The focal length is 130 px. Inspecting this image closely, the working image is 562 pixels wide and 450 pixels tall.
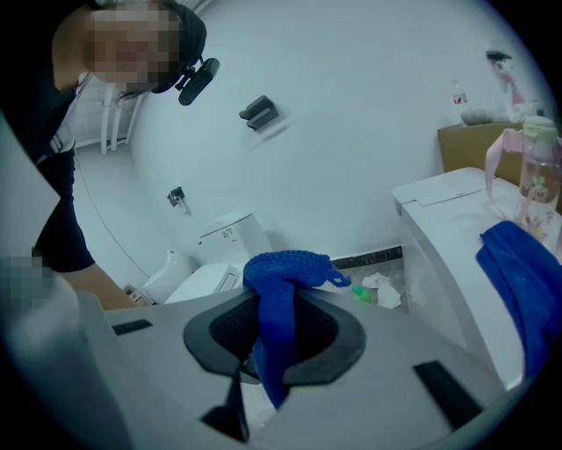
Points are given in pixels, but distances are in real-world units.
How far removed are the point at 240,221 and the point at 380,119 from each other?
2.664 feet

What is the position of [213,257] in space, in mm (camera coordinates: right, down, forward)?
(-406, 233, 763)

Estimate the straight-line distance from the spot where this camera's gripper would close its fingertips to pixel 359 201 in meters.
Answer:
0.68

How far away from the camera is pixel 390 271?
1.943 ft

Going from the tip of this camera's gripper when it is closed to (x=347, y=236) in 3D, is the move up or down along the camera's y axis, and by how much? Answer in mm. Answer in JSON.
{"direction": "down", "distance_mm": 41}

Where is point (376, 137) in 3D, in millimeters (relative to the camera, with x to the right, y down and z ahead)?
(442, -377, 459)

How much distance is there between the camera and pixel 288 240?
874mm

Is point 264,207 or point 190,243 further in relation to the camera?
point 190,243

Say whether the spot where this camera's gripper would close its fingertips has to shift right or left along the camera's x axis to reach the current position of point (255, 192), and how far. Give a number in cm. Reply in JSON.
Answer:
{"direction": "left", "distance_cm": 13.7}

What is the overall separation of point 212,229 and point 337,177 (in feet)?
2.37

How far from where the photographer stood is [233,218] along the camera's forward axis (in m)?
0.63

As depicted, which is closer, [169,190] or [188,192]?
[188,192]

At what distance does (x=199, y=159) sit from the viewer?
88.3 centimetres

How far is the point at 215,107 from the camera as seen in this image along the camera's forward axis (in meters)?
0.67

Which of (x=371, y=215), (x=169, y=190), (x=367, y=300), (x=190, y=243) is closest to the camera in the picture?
(x=367, y=300)

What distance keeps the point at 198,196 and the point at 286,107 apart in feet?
3.18

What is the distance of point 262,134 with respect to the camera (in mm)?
653

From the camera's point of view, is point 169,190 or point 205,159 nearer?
point 205,159

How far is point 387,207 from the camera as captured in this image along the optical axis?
22.15 inches

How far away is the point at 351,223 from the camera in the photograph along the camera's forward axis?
0.68m

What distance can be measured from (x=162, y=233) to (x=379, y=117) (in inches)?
103.29

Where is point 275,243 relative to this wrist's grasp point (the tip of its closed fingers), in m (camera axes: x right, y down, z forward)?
(-0.017, 0.104, 0.814)

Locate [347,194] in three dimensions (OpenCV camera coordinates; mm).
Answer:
(350, -133, 625)

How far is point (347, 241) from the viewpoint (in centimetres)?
72.7

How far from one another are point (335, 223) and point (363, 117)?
556mm

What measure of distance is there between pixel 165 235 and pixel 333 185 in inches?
90.94

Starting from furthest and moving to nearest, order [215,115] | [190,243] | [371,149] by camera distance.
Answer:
[190,243] → [215,115] → [371,149]
